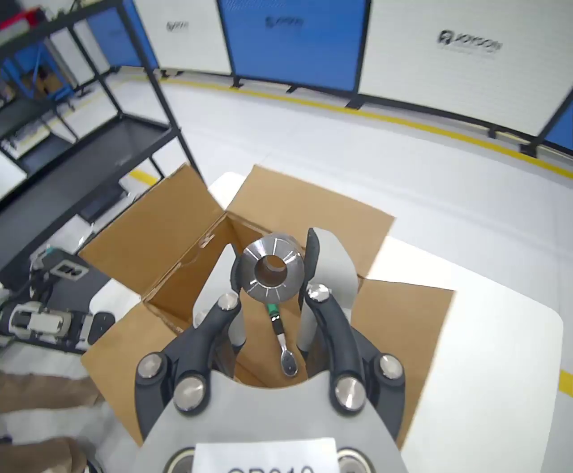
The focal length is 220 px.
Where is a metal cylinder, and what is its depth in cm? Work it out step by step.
Pixel: (255, 283)
Edges: (272, 233), (272, 303)
Apparent size = 303 - 233 = 70 px
Real size ≈ 3.8 cm
Distance from the camera = focal length × real size / apparent size = 220 × 3.8 / 70 = 11.9 cm
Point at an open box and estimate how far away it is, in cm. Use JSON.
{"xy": [287, 210], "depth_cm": 42.4}
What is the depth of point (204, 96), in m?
2.537
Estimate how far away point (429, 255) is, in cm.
52.2
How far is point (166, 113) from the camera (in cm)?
64.4
